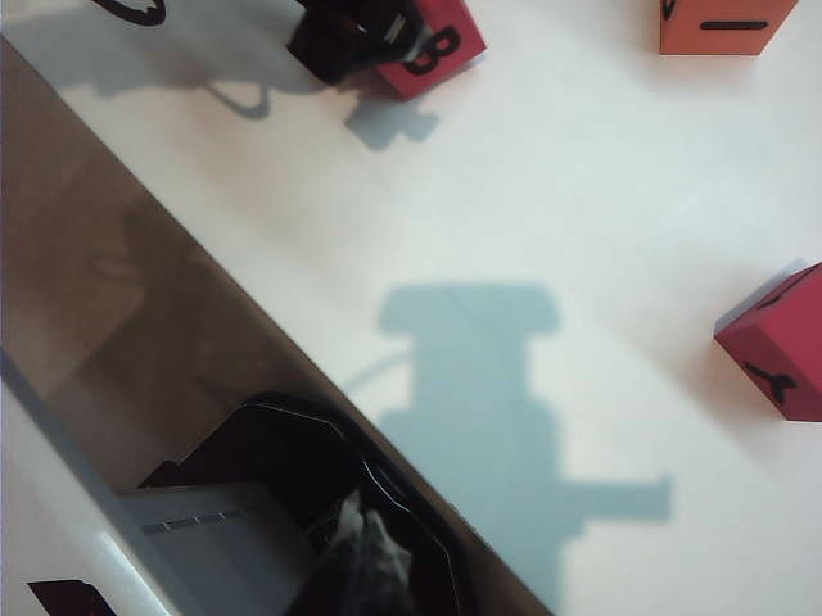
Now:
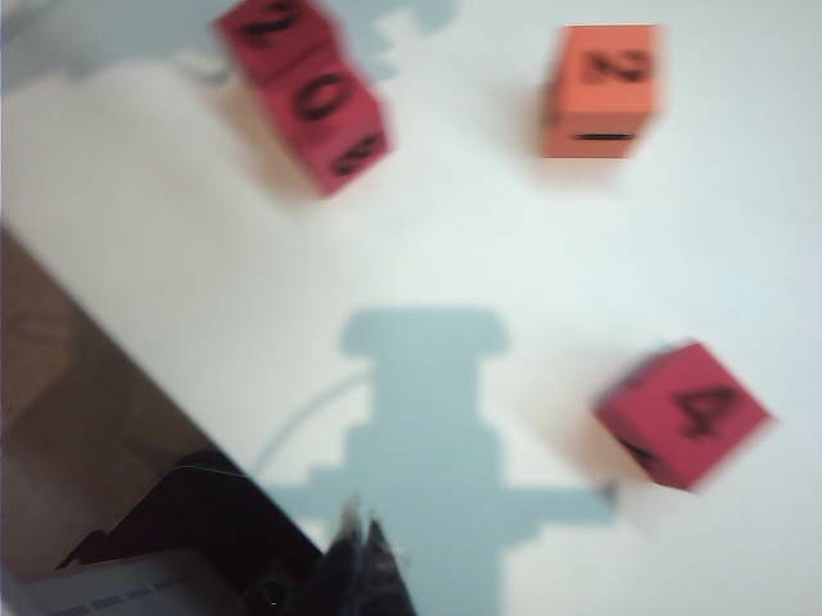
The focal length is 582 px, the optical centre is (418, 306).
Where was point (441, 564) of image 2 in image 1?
[539, 493]
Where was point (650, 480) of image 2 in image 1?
[782, 415]
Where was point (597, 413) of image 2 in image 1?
[722, 339]
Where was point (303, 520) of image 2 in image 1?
[392, 440]
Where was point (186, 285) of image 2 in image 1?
[271, 195]
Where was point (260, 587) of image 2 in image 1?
[323, 522]
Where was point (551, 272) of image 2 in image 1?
[672, 183]
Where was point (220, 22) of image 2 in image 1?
out of view
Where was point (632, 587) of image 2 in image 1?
[753, 528]
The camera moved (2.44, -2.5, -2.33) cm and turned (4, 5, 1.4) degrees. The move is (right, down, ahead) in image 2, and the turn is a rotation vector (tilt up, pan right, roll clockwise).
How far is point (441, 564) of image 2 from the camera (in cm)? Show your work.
In image 1: (539, 493)
Lens distortion: small
With the camera's turn undone = (539, 493) rotated by (-4, -5, -1.4) degrees = (494, 533)
Shift in x = 494 - 441 = 53 px
Pixels from centre = 494 - 418 = 76 px
Depth = (focal length · move right - pixels from centre · move ahead) / shift = (582 · 2.44 - 76 · (-2.33)) / 53 = (1420.08 - (-177.08)) / 53 = 1597.16 / 53 = 30.1 cm
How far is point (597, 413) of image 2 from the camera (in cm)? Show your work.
In image 1: (722, 339)
Lens distortion: small
With the camera's turn undone = (722, 339) rotated by (-4, -5, -1.4) degrees = (663, 371)
Shift in x = 663 - 597 = 66 px
Pixels from centre = 663 - 418 = 245 px
Depth = (focal length · move right - pixels from centre · move ahead) / shift = (582 · 2.44 - 245 · (-2.33)) / 66 = (1420.08 - (-570.85)) / 66 = 1990.93 / 66 = 30.2 cm
